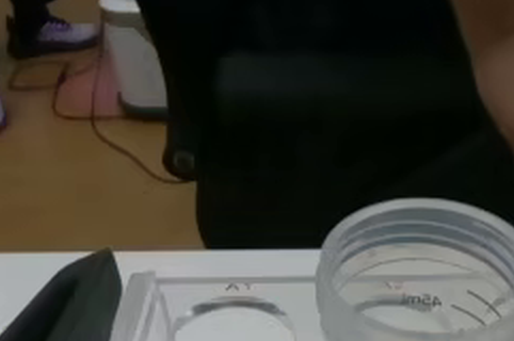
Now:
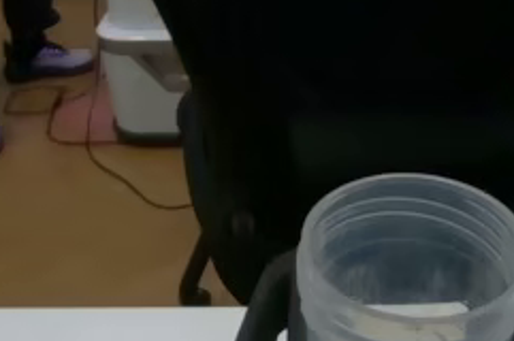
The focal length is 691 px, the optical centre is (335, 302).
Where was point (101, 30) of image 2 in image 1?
[103, 3]
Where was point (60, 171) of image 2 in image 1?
[65, 146]
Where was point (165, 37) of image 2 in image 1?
hidden
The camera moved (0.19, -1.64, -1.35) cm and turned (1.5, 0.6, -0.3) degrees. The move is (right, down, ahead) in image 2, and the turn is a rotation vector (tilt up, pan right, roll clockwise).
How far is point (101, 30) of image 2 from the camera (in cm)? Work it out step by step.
Same point in image 1: (103, 3)
Lens distortion: small
Corrected for the turn = (103, 3) rotated by (-1.5, -0.6, 0.3) degrees = (99, 22)
Disparity in y = 22 - 30 = -8 px, too small to triangulate
Estimated depth ≈ 166.3 cm
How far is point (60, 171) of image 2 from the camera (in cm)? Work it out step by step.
Same point in image 1: (65, 146)
Lens distortion: small
Corrected for the turn = (65, 146) rotated by (-1.5, -0.6, 0.3) degrees = (59, 163)
Disparity in y = 163 - 171 = -8 px, too small to triangulate
Estimated depth ≈ 174.5 cm
